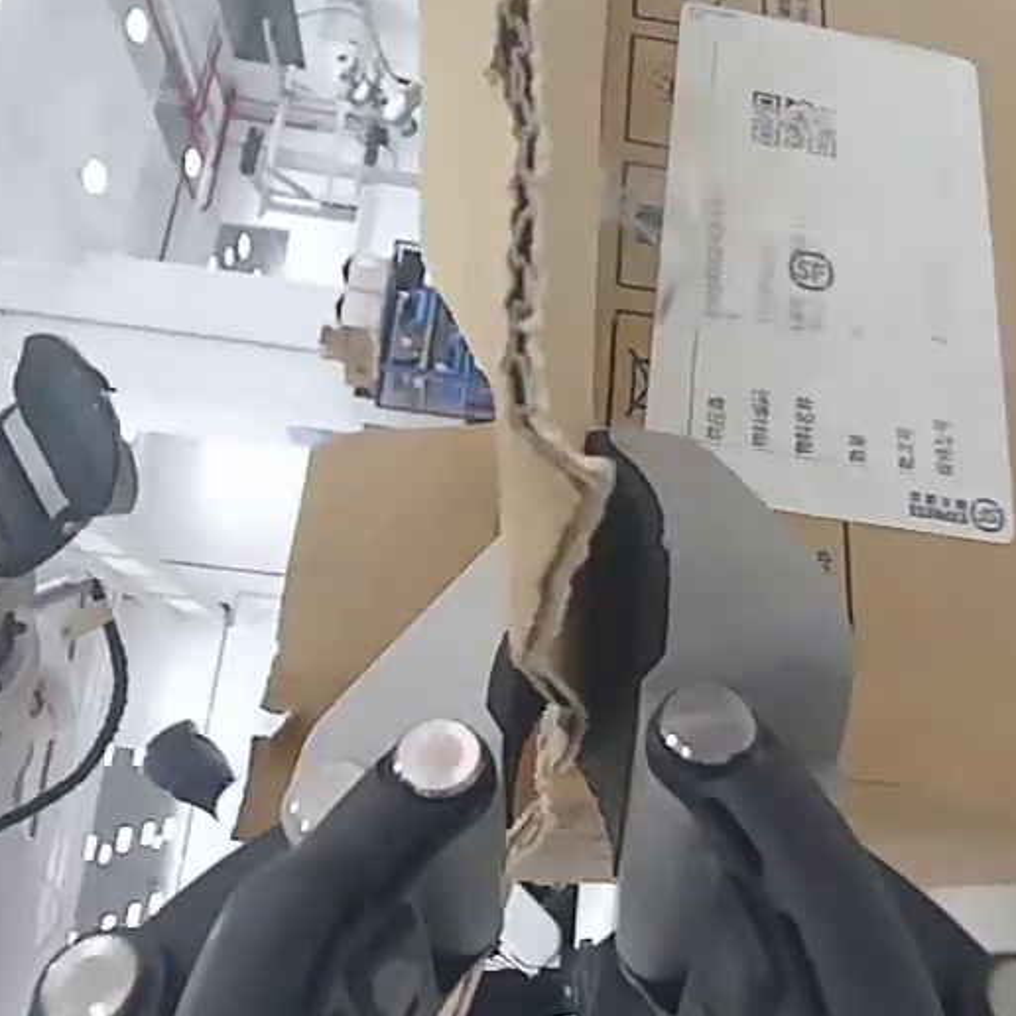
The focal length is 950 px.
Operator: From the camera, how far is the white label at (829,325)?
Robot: 18.9 cm
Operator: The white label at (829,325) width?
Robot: 7.2 cm
